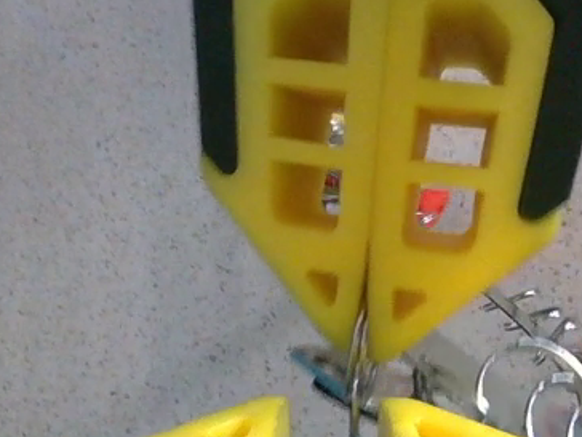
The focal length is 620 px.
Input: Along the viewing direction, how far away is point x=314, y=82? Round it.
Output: approx. 8 cm
